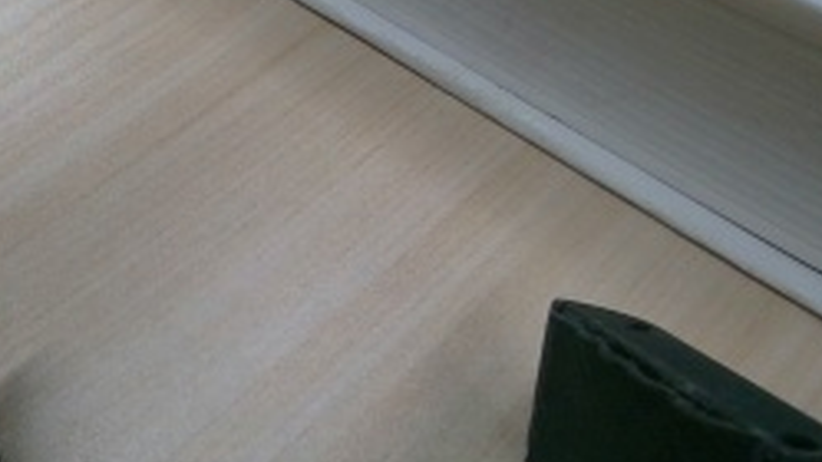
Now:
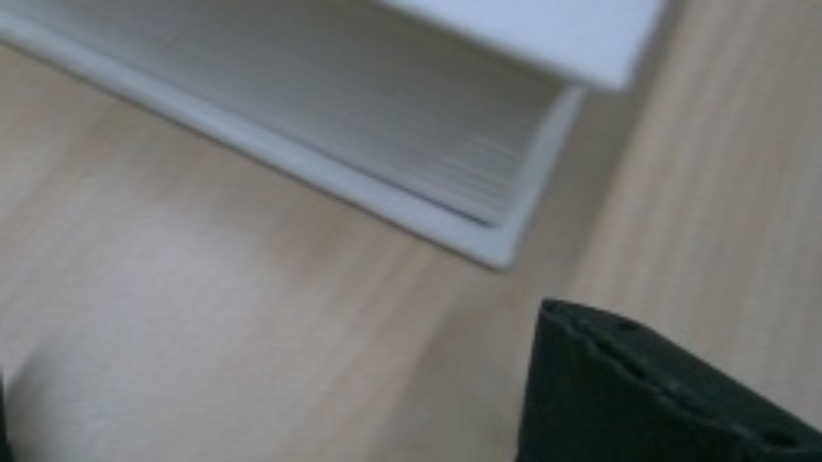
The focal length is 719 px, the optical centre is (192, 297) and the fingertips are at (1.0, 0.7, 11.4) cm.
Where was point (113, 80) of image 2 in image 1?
[528, 126]
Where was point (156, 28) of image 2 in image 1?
[605, 81]
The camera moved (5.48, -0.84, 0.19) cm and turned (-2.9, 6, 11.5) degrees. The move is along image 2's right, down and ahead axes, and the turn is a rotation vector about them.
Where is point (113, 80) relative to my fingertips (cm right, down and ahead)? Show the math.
Match in image 1: (528, 126)
Lens distortion: small
Without the rotation = (528, 126) rotated by (2.9, -6, -11.5) degrees = (402, 40)
Shift in x = 402 − 113 = 289 px
Pixels from centre = 402 − 192 = 210 px
Depth = (focal length × move right − pixels from centre × move ahead) / shift = (719 × 5.48 − 210 × 0.19) / 289 = (3940.12 − 39.9) / 289 = 3900.22 / 289 = 13.5 cm
Right of the camera = (x − centre x) × depth / focal length = (113 − 192) × 13.5 / 719 = -1.5 cm
Down from the camera = (y − centre y) × depth / focal length = (80 − 297) × 13.5 / 719 = -4.1 cm
Offset = (right, down, depth) − fingertips = (-1.5, -4.1, 13.5) − (1.0, 0.7, 11.4) = (-2.5, -4.8, 2.1) cm
Between the fingers? no
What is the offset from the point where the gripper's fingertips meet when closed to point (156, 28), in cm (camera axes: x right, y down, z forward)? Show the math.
Match in image 1: (605, 81)
Lens distortion: small
Without the rotation = (605, 81) rotated by (2.9, -6, -11.5) degrees = (465, -16)
Shift in x = 465 − 156 = 309 px
Pixels from centre = 465 − 192 = 273 px
Depth = (focal length × move right − pixels from centre × move ahead) / shift = (719 × 5.48 − 273 × 0.19) / 309 = (3940.12 − 51.87) / 309 = 3888.25 / 309 = 12.6 cm
Right of the camera = (x − centre x) × depth / focal length = (156 − 192) × 12.6 / 719 = -0.6 cm
Down from the camera = (y − centre y) × depth / focal length = (28 − 297) × 12.6 / 719 = -4.7 cm
Offset = (right, down, depth) − fingertips = (-0.6, -4.7, 12.6) − (1.0, 0.7, 11.4) = (-1.6, -5.4, 1.2) cm
Between the fingers? no
